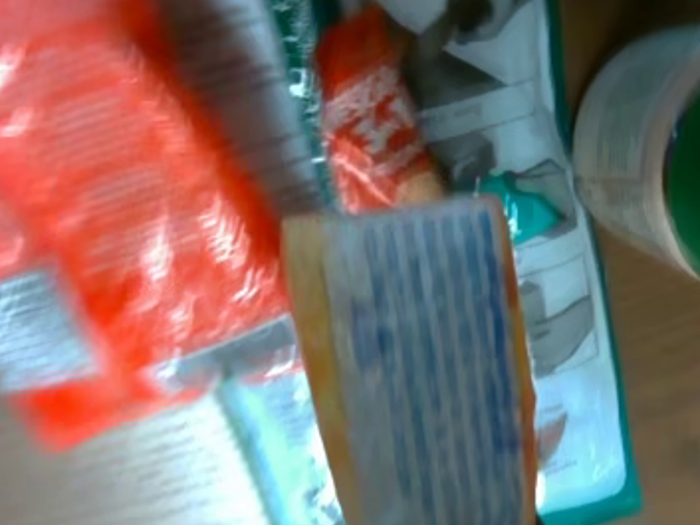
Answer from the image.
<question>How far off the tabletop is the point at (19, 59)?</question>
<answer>It's 4.6 centimetres up.</answer>
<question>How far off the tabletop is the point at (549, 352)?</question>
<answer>It's 1.7 centimetres up.</answer>
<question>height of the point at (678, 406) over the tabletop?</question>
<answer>Its height is 0.0 centimetres.</answer>
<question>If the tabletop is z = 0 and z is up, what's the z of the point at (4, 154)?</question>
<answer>It's 4.0 centimetres up.</answer>
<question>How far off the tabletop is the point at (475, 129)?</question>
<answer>Its height is 1.5 centimetres.</answer>
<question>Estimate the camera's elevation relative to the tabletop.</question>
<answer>The camera is at 20.2 centimetres.</answer>
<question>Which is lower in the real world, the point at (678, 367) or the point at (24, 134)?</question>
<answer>It's the point at (678, 367).</answer>
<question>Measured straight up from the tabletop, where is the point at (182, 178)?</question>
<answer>It's 4.7 centimetres up.</answer>
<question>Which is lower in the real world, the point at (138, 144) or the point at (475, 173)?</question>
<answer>It's the point at (475, 173).</answer>
